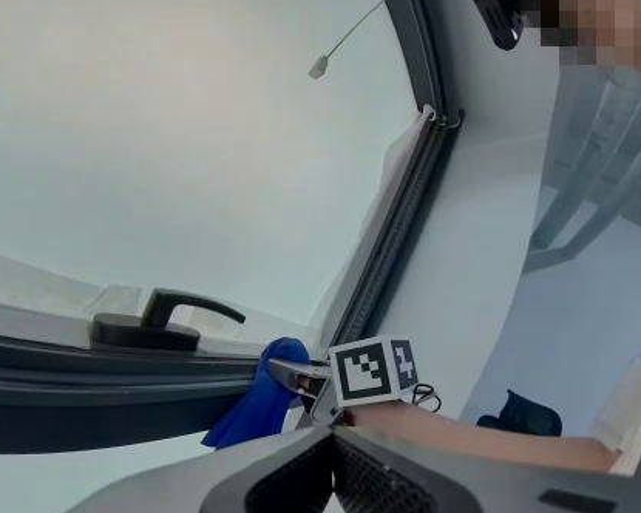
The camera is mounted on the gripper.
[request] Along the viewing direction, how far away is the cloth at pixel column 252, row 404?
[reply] approximately 10.1 inches
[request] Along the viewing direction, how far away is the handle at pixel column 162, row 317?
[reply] approximately 8.3 inches
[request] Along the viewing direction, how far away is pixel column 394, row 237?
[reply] approximately 21.5 inches
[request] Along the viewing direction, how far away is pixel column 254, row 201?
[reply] approximately 12.3 inches
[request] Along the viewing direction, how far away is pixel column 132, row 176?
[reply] approximately 7.6 inches
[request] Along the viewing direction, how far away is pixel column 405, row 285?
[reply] approximately 21.4 inches
